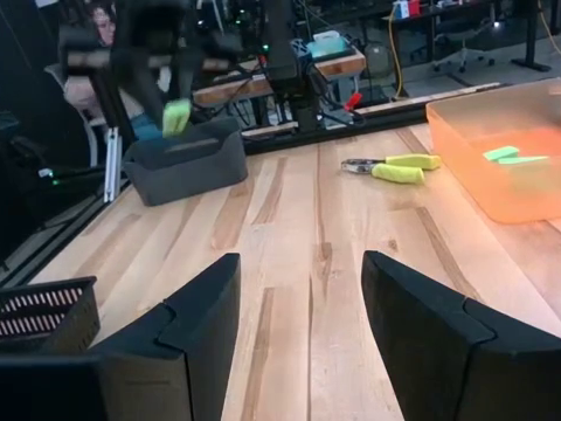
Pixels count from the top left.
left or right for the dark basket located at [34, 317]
left
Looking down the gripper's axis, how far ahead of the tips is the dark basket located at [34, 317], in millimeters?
212
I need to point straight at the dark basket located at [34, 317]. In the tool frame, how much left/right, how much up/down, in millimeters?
244 to the left, 170 down
